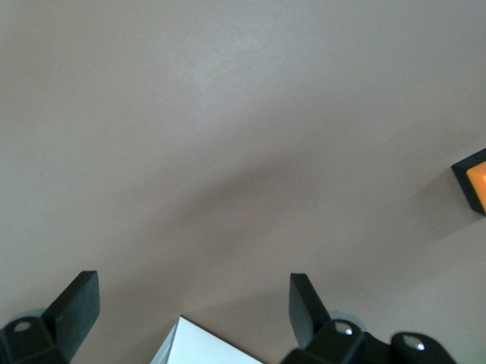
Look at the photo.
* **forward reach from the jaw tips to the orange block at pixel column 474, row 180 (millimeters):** 249
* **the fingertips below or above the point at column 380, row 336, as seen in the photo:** above
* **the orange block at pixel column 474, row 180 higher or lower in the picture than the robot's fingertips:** higher
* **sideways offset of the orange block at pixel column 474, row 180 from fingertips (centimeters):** right: 34.1
